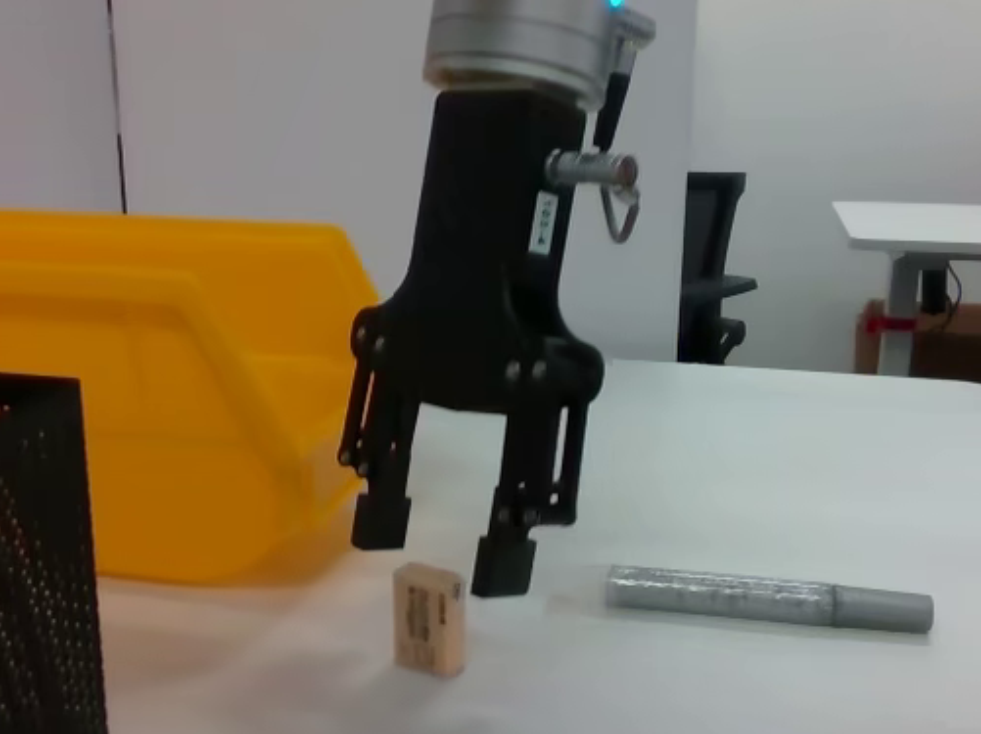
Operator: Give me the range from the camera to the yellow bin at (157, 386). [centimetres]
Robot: 41.7 centimetres
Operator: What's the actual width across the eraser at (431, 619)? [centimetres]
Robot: 2.3 centimetres
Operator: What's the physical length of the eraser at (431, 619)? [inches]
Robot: 1.4 inches
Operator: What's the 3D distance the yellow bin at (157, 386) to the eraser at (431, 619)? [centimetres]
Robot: 12.9 centimetres
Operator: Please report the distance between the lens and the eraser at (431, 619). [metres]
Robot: 0.375 metres
